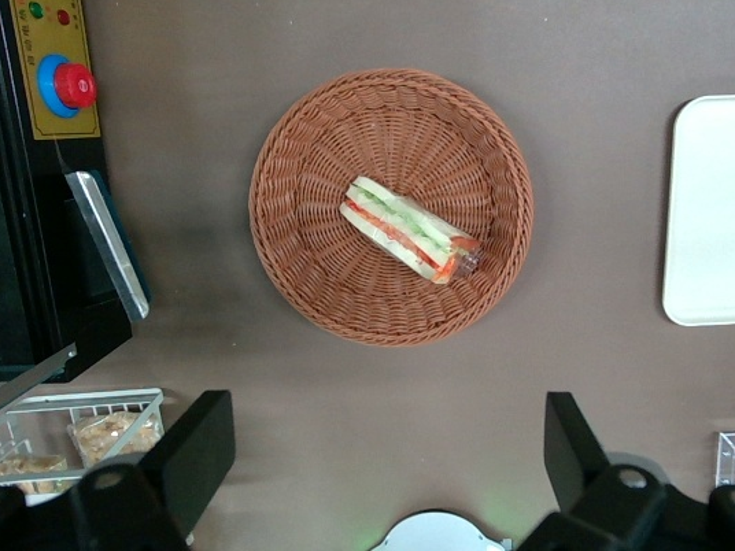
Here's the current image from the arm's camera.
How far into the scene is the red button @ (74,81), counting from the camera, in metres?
About 0.495m
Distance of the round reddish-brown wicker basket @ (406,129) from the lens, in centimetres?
About 56.7cm
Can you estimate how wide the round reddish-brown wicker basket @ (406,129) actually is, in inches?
About 11.4in
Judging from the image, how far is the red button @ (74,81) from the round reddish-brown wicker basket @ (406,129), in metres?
About 0.317m
